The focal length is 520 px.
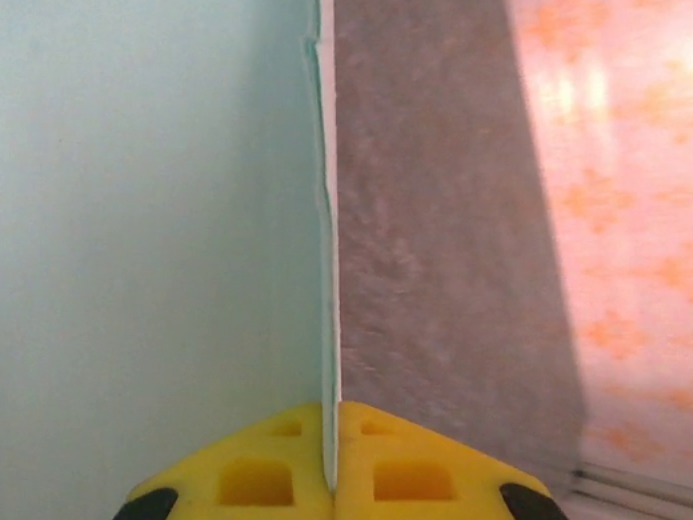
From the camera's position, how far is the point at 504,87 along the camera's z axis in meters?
0.365

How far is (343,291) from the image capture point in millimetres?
229

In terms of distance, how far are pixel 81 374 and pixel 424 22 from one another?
0.250 metres

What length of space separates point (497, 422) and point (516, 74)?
0.251 m

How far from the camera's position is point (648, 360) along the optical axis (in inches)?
19.12

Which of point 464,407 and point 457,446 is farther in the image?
point 464,407

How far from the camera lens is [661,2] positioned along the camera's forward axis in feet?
1.065

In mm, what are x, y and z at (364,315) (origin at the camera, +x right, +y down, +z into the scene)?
(8, 25, 241)

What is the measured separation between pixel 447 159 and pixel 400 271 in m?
0.080

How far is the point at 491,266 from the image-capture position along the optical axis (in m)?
0.352

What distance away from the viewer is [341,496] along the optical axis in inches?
2.49

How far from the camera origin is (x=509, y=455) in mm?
386

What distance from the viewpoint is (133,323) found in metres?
0.104

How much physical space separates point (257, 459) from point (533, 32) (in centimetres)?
38.7

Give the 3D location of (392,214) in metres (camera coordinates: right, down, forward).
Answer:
(0.023, -0.023, 0.257)

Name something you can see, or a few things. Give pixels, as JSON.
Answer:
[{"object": "paper box", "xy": [101, 183]}]

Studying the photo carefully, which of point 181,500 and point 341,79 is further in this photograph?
point 341,79

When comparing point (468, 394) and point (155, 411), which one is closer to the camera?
point (155, 411)
